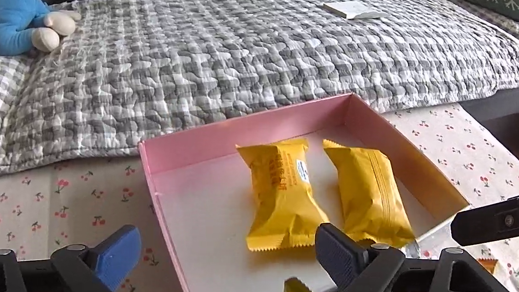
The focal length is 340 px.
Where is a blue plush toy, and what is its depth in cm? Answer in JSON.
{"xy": [18, 23], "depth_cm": 51.0}
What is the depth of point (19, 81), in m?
0.461
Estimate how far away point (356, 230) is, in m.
0.257
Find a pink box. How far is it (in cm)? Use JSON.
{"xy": [198, 179], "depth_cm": 33.9}
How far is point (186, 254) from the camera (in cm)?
27.3
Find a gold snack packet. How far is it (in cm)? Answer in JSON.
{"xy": [290, 216], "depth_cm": 26.0}
